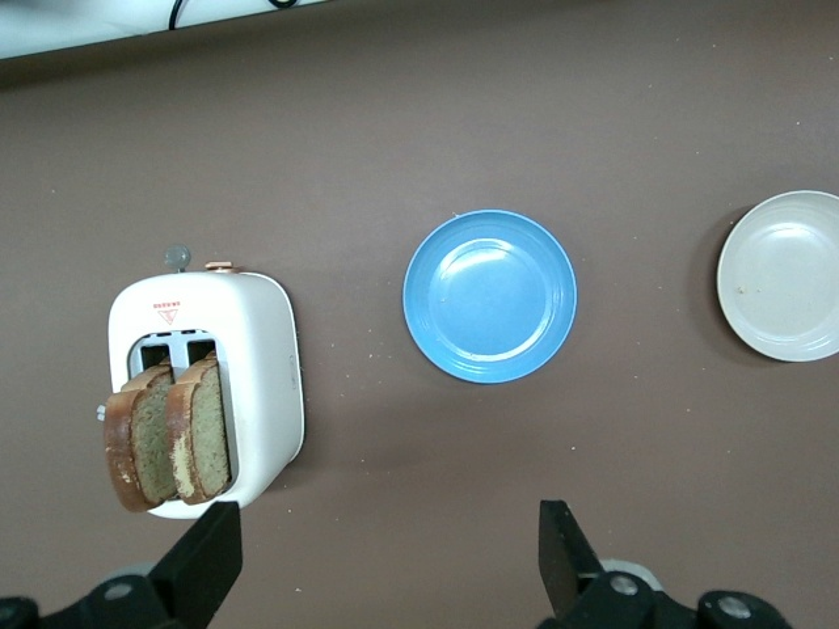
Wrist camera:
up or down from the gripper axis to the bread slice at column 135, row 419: Down
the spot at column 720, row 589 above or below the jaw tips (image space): Below
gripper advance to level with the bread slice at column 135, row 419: 218 mm
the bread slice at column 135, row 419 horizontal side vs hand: Left
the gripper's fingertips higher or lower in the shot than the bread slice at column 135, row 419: Lower
